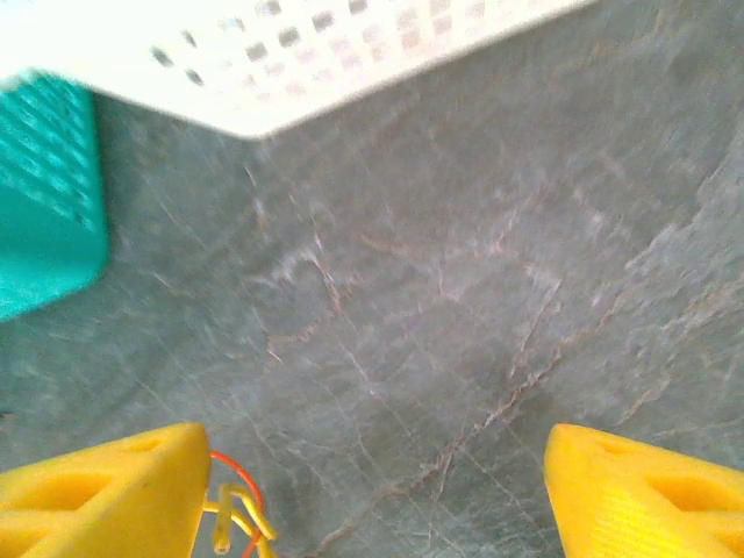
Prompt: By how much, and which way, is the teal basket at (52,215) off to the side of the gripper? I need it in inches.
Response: Left 4.8 in

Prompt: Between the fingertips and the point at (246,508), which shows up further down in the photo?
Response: The point at (246,508)

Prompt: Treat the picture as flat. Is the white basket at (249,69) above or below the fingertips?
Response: Above

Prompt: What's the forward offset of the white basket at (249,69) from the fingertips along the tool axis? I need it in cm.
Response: Around 7.7 cm

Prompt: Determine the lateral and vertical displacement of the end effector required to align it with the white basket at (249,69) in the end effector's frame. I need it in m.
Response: Left 0.038 m, up 0.069 m

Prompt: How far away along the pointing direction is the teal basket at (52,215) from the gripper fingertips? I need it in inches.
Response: Around 3.7 in

